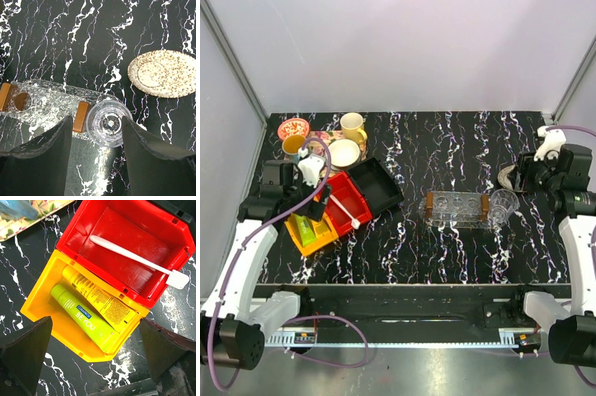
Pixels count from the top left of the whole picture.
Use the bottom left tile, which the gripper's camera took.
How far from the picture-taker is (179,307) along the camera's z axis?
0.966ft

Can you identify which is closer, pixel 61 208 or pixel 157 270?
pixel 157 270

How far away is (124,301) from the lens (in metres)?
0.233

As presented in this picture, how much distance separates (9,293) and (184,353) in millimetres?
362

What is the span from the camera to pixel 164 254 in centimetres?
28.5

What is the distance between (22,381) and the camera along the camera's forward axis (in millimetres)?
90

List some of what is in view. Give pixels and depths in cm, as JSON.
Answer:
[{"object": "toothbrush", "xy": [133, 257], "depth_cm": 26.3}, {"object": "red bin", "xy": [72, 237], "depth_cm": 24.8}, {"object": "toothpaste", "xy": [98, 302], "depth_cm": 27.3}, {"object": "yellow bin", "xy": [37, 310], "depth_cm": 27.2}]

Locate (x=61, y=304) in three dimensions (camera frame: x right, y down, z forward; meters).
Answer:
(-0.067, 0.012, 0.293)

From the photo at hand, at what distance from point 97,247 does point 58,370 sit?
0.274 m

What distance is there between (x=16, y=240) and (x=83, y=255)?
0.491ft

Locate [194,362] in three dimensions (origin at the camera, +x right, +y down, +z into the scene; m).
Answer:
(0.040, 0.027, 0.066)

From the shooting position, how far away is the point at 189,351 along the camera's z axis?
7.1 centimetres

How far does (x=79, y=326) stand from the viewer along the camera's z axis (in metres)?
0.288

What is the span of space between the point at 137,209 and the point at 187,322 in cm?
21.5

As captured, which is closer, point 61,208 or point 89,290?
point 89,290

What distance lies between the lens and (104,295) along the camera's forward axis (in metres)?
0.272

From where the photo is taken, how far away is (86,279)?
0.282 meters

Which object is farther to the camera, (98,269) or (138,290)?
(138,290)
